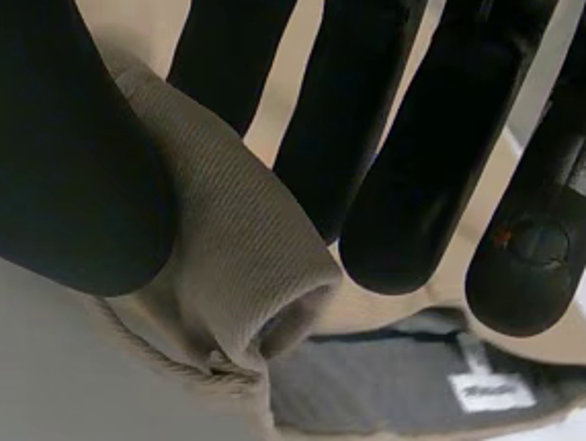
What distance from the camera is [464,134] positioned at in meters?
0.129

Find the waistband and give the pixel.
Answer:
(220, 265)

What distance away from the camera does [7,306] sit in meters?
0.194

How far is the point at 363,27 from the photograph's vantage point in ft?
0.466

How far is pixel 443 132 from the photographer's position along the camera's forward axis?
12.9 centimetres
